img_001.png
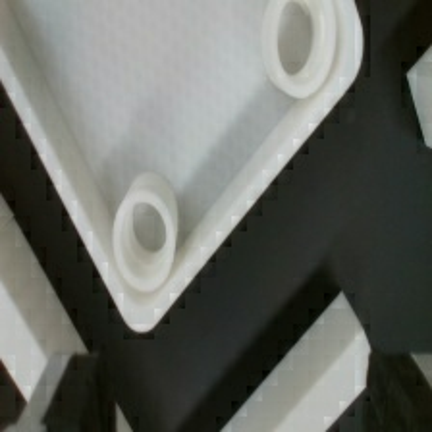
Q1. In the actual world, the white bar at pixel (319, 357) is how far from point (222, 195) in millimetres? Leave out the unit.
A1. 83

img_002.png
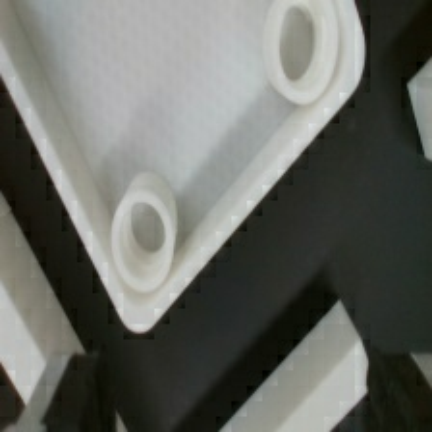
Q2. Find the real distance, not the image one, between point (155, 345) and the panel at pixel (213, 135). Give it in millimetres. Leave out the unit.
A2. 89

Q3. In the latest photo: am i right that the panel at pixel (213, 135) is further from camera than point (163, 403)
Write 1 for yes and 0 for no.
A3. 0

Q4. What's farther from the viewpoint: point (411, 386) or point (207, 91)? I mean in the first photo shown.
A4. point (207, 91)

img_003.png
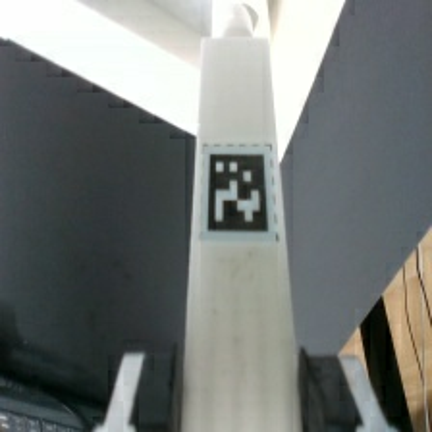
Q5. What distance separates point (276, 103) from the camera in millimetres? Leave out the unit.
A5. 186

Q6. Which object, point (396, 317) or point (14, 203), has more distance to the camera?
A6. point (396, 317)

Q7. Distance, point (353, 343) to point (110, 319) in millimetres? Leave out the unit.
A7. 1382

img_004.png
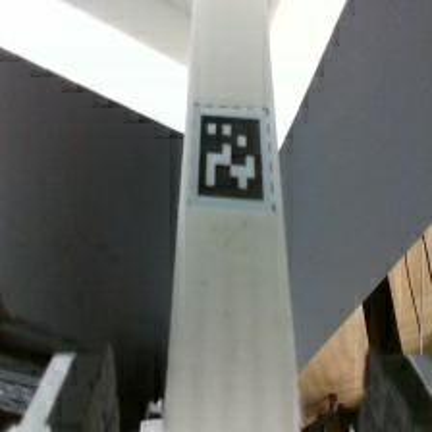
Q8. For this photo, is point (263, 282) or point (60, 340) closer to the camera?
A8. point (263, 282)

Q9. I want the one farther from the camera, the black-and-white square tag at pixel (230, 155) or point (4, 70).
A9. point (4, 70)

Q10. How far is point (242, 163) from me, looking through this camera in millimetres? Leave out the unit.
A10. 91

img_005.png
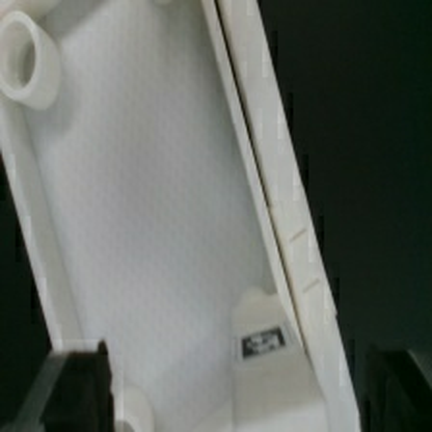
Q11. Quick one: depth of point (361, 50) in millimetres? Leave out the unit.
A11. 219

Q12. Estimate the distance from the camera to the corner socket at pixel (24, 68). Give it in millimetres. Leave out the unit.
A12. 222

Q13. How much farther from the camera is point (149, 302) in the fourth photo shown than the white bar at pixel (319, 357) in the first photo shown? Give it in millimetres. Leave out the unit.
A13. 138

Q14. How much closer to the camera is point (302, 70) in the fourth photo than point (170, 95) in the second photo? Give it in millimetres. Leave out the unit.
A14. 28

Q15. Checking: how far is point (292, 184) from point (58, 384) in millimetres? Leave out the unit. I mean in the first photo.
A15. 151

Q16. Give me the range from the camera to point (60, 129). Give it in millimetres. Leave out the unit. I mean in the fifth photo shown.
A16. 224

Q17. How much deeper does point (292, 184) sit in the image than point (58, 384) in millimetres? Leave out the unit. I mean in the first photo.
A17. 121

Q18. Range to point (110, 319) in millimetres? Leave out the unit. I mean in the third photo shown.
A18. 343

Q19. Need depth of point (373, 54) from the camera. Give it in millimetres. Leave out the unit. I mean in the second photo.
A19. 184

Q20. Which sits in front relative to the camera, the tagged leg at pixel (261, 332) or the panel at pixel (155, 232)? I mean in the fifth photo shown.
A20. tagged leg

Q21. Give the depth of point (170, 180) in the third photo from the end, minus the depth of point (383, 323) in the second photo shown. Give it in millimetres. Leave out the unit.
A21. 40

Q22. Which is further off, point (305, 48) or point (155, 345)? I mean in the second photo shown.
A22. point (155, 345)

